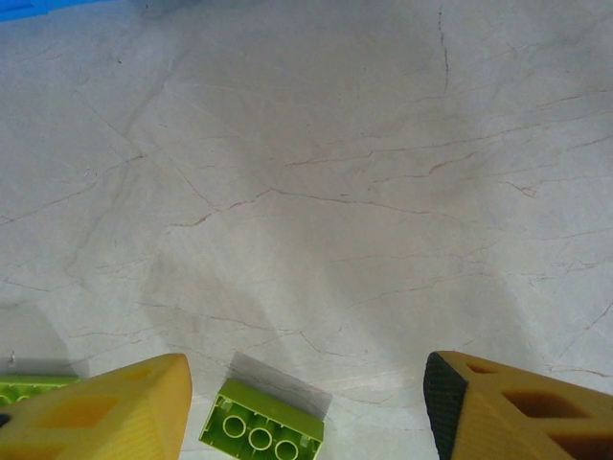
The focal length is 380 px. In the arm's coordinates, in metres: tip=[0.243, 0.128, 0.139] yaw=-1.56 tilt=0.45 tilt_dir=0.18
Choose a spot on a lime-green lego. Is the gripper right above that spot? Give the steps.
Lime-green lego: pixel (261, 425)
Spot straight below the gripper: (325, 287)
Error right in the image ≈ -0.036 m
Error up in the image ≈ -0.075 m
Image right, in the arm's axes = (cos(yaw), sin(yaw)) = (cos(-1.56), sin(-1.56)) = (0.011, -1.000)
Image up, in the arm's axes = (-sin(yaw), cos(yaw)) = (1.000, 0.011)
Move = error right × image right + error up × image up = -0.036 × (0.011, -1.000) + (-0.075) × (1.000, 0.011) = (-0.075, 0.035) m
New position = tip + move = (0.243, 0.128) + (-0.075, 0.035) = (0.168, 0.163) m
Length of the move = √((-0.075)² + 0.035²) = 0.083 m
Lined up (within 0.02 m)? 0.083 ≥ 0.02, so no
